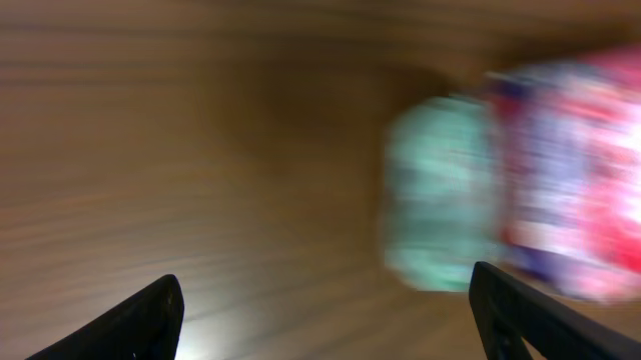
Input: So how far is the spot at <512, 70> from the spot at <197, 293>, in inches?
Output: About 10.1 in, straight-line.
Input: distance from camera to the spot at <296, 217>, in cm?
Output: That's 19.9 cm.
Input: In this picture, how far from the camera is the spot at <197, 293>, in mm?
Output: 188 mm, roughly.
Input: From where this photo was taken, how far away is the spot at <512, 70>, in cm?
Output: It's 22.8 cm away.
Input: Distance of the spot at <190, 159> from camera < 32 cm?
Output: Yes
